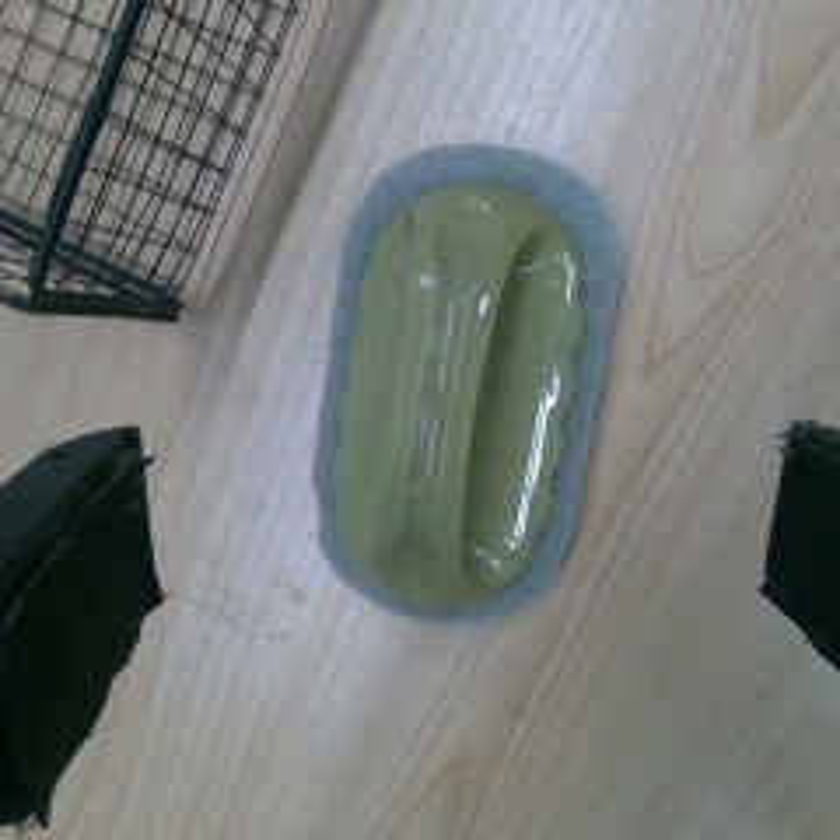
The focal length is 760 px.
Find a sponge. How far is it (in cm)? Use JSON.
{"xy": [484, 253], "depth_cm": 18.0}
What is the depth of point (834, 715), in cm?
21.9
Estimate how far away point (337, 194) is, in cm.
23.8
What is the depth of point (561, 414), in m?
0.20
